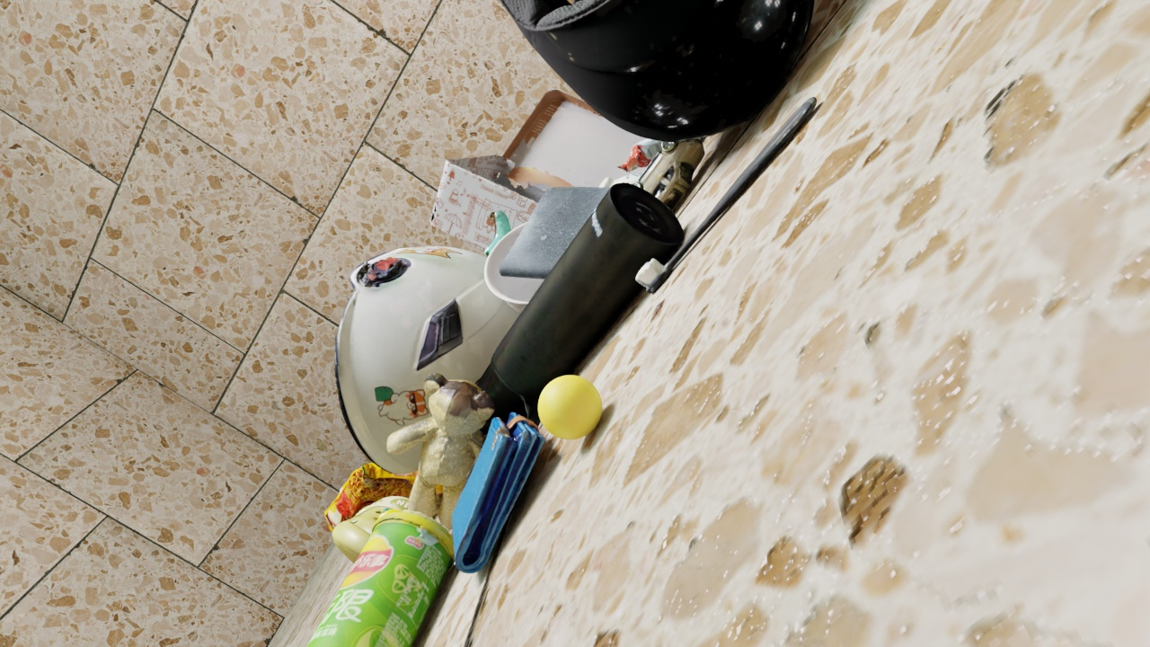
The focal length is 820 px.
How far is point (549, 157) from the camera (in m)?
0.90
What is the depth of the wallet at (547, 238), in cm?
75.5
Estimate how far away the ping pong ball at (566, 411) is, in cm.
51.5
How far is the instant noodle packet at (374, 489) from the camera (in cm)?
95.8
